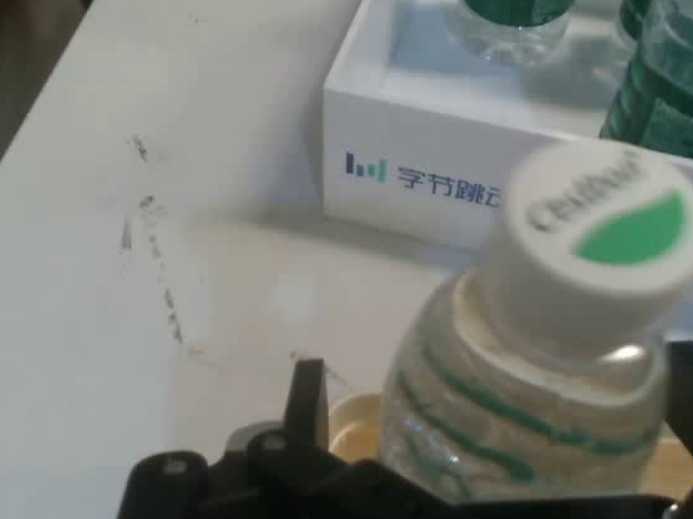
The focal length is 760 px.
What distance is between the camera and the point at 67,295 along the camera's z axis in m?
0.331

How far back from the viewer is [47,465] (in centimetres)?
28.7

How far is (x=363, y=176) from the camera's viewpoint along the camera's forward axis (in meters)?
0.330

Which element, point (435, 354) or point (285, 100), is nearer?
point (435, 354)

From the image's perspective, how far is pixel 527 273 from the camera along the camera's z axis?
115 millimetres

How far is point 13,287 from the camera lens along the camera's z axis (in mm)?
333

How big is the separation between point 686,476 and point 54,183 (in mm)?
301

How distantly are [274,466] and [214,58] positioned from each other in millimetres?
339

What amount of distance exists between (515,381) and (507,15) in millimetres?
299

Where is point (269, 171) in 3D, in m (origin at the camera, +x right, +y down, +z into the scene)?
(-0.038, -0.043, 0.375)

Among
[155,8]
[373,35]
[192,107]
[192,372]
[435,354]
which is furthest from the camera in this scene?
[155,8]

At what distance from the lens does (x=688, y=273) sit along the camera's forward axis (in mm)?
110

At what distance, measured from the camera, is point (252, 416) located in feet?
0.984

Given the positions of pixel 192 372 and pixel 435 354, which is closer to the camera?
pixel 435 354

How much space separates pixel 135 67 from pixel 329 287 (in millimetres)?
179

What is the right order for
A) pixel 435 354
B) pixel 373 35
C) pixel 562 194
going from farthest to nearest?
pixel 373 35
pixel 435 354
pixel 562 194

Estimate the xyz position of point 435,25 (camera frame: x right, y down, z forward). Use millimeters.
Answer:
(51, -135, 437)

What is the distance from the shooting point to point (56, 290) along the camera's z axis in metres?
0.332

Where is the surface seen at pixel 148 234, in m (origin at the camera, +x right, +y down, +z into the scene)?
(-0.091, -0.011, 0.350)

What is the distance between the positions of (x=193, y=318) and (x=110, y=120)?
13.1 cm

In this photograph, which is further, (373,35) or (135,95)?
(135,95)

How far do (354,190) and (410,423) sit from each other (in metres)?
0.196

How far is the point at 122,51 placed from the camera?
425mm
